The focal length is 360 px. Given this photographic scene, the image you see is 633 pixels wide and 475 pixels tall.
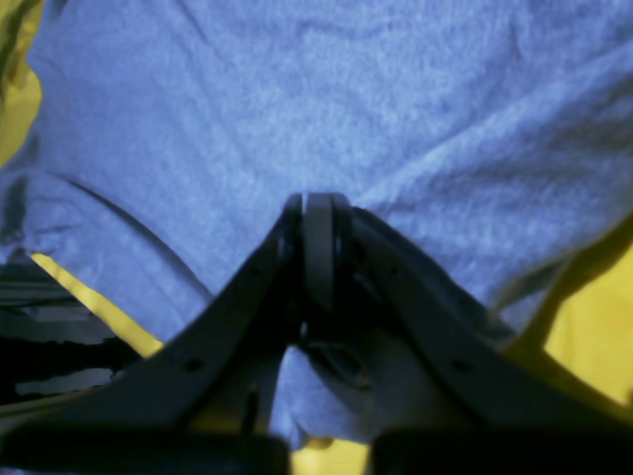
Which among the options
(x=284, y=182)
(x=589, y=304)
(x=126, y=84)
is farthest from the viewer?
(x=126, y=84)

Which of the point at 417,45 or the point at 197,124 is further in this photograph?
the point at 197,124

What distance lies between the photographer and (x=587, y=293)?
0.143 m

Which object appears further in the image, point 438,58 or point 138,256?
point 138,256

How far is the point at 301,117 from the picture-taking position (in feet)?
0.737

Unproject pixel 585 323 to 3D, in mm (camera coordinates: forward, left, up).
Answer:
(141, -108, -34)

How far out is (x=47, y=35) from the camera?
0.421m

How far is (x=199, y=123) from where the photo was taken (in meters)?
0.268

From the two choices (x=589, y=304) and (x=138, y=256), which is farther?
(x=138, y=256)

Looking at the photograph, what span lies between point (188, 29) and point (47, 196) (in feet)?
0.688

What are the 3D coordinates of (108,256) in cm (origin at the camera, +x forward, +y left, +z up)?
(29.2, 16.6, -1.5)

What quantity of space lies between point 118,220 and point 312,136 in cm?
17.9

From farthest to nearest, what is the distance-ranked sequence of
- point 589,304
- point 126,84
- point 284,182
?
point 126,84, point 284,182, point 589,304

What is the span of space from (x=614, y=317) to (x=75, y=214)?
1.255 feet

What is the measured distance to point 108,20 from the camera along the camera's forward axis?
352 millimetres

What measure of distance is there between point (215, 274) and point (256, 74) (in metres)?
0.139

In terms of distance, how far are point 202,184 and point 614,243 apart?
235 mm

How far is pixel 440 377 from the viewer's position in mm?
57

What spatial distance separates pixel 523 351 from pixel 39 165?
451mm

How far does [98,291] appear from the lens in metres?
0.291

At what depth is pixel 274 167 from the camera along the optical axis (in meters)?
0.229

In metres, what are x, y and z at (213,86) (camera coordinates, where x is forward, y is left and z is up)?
(0.267, 0.076, 0.111)

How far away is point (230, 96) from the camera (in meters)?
0.258
